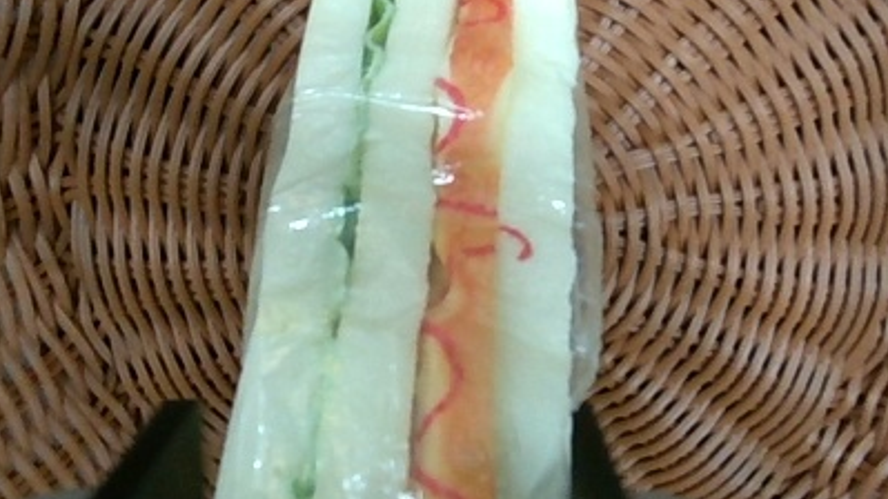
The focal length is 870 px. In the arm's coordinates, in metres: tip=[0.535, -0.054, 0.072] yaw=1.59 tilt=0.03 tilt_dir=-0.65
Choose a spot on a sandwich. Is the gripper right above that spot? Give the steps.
Sandwich: pixel (408, 284)
Spot straight below the gripper: (382, 437)
Gap right in the picture: about 0.008 m
Gap up in the picture: about 0.038 m
Picture right, in the arm's axes = (cos(yaw), sin(yaw)) = (cos(1.59), sin(1.59)) = (-0.019, 1.000)
Picture up, in the arm's axes = (-sin(yaw), cos(yaw)) = (-1.000, -0.019)
Move = gap right * picture right + gap up * picture up = 0.008 * (-0.019, 1.000) + 0.038 * (-1.000, -0.019) = (-0.038, 0.007) m
Goal = tip + move = (0.535, -0.054) + (-0.038, 0.007) = (0.497, -0.047) m
Distance to move = sqrt((-0.038)^2 + 0.007^2) = 0.039 m
Lined up (within 0.02 m)? 0.039 >= 0.02, so no
